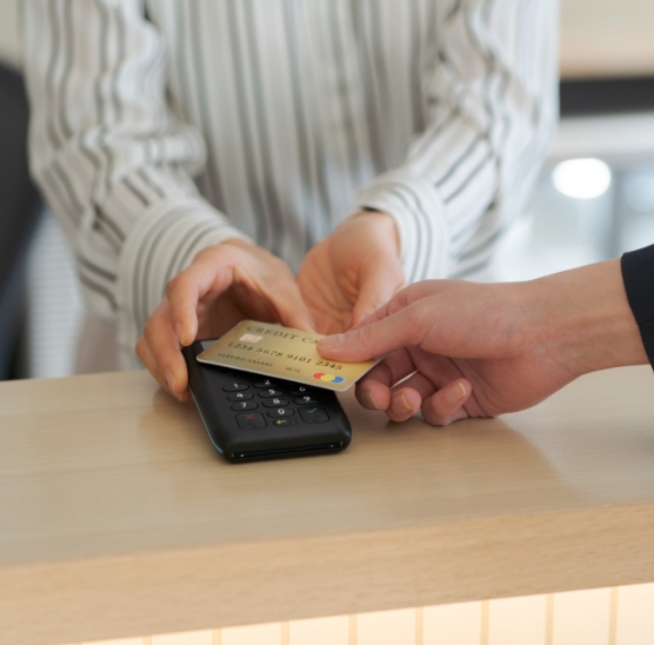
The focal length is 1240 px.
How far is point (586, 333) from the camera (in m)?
0.706
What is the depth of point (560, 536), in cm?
60.0
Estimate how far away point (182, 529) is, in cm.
58.8
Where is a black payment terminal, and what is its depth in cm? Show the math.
Pixel: (264, 412)
Edge pixels: (188, 386), (348, 441)
Size in the image = √((348 − 188)² + (441 − 386)²) = 169 px
Real size ≈ 9.4 cm
Depth = focal length × real size ÷ size in the image = 1240 × 9.4 ÷ 169 = 69.0 cm
